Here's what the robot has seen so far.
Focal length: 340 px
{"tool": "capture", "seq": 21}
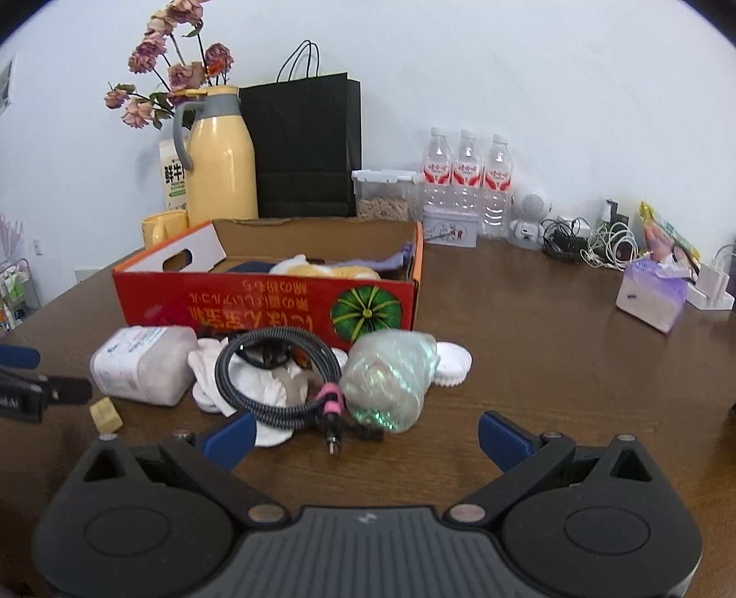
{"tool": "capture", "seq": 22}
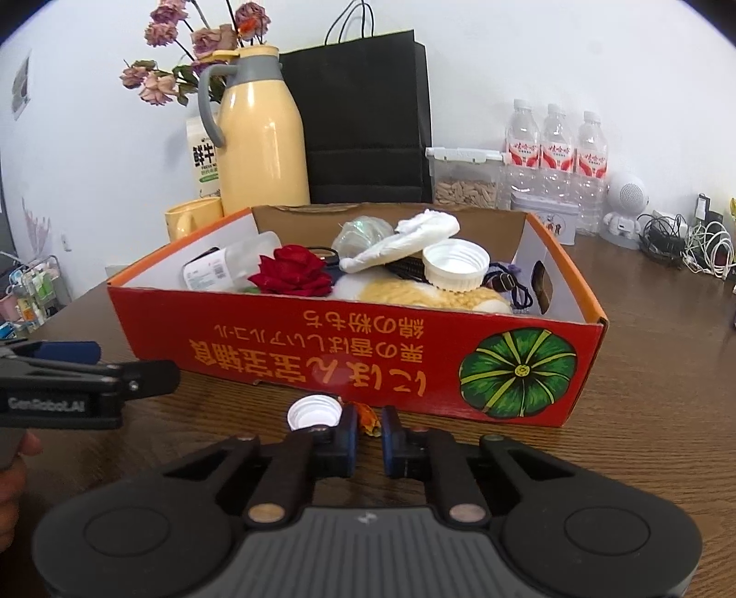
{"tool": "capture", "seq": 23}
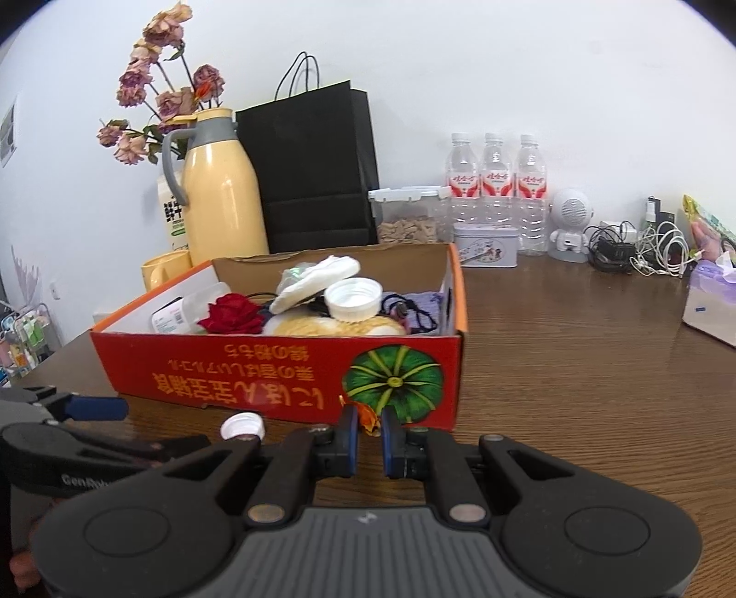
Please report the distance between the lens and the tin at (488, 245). ~49.9 cm.
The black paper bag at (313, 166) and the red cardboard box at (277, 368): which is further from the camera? The black paper bag.
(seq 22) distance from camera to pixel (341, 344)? ~17.0 cm.
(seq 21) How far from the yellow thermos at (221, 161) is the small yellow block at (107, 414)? ~46.7 cm.
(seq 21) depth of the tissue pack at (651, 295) ~34.6 cm.
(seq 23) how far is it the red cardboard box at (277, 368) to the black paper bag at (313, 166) ~45.1 cm.
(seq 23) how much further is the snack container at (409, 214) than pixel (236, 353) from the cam ~30.2 cm.
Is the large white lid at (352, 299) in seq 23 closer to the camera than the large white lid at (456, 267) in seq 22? Nope.
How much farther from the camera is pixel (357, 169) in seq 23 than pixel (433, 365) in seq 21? 29.4 cm.
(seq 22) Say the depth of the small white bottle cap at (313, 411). ~18.1 cm.
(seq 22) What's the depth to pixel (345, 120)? ~47.3 cm.
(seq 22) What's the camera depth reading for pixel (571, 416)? ~17.3 cm.
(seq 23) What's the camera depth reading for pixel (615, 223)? ~49.7 cm.
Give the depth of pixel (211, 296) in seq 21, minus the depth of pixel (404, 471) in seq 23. 19.6 cm.
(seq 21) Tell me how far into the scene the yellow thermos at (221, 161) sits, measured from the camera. ~49.6 cm.
